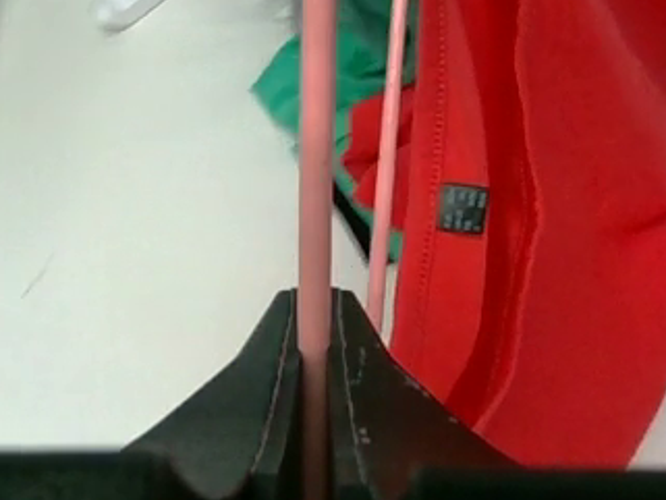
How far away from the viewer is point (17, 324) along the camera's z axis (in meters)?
0.614

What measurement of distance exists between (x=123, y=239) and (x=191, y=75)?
0.159 meters

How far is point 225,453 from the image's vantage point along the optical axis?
0.077 meters

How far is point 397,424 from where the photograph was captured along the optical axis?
0.086 meters

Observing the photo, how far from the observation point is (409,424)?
86 mm

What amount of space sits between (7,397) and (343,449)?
566 mm

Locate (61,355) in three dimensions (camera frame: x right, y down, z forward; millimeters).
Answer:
(-199, 77, 592)

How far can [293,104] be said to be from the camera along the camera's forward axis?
0.609 metres

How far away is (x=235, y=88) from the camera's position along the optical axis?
2.191 ft

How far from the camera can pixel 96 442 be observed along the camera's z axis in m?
0.553

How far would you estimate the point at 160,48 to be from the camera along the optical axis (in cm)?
71.2

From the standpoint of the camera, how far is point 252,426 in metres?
0.085

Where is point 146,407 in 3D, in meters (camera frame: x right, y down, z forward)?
(-0.128, 0.107, 0.556)

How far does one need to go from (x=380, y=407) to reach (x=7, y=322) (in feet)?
1.920

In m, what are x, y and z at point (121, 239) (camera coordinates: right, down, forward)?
(-0.164, -0.008, 0.626)
